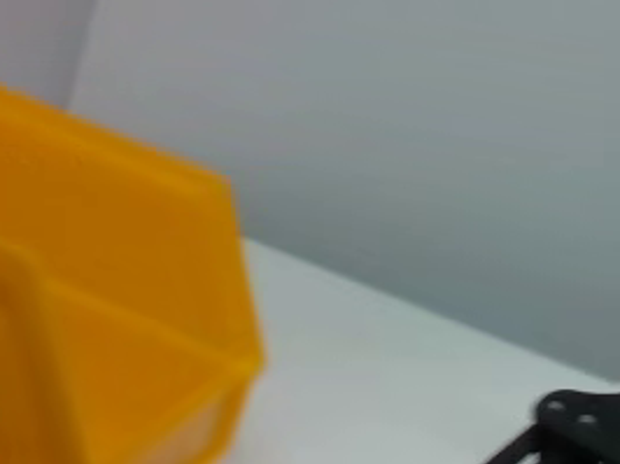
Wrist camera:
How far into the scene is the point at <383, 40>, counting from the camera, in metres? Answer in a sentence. The point at <383, 40> sits about 0.889 metres away.
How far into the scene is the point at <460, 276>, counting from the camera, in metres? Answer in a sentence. The point at <460, 276> sits about 0.927 metres away.
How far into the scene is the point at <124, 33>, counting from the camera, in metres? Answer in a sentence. The point at <124, 33> sits about 0.900 metres away.
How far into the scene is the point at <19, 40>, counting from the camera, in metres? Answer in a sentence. The point at <19, 40> sits about 0.816 metres away.
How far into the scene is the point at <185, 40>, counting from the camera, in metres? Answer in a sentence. The point at <185, 40> sits about 0.898 metres away.
